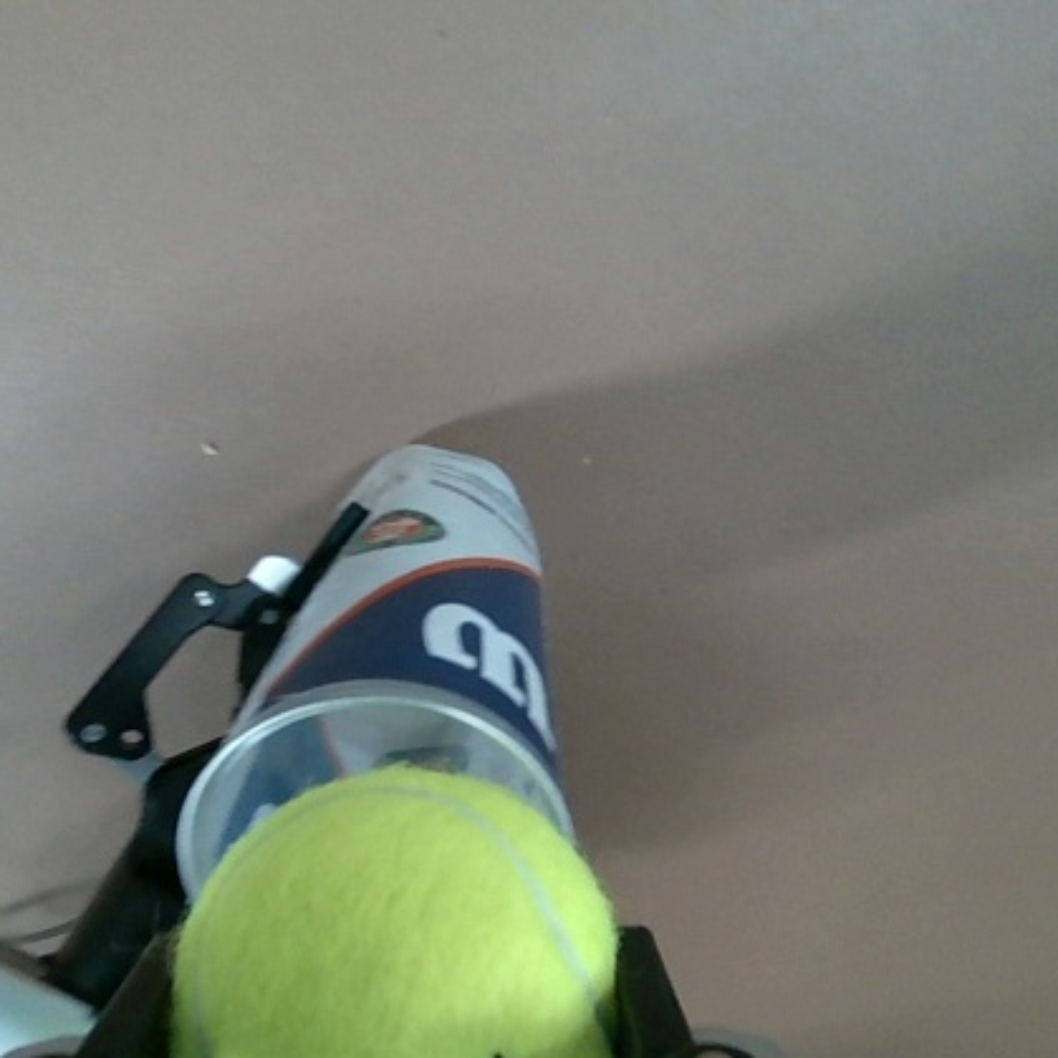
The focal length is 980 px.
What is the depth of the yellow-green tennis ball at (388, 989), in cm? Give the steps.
Actual size ≈ 5.9 cm
Opposite edges: (175, 989), (612, 989)
Size in the image = 612 − 175 = 437 px
Depth = focal length × actual size ÷ size in the image = 980 × 5.9 ÷ 437 = 13.2 cm
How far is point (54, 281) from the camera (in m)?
0.359
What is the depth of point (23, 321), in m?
0.367
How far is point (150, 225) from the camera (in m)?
0.349
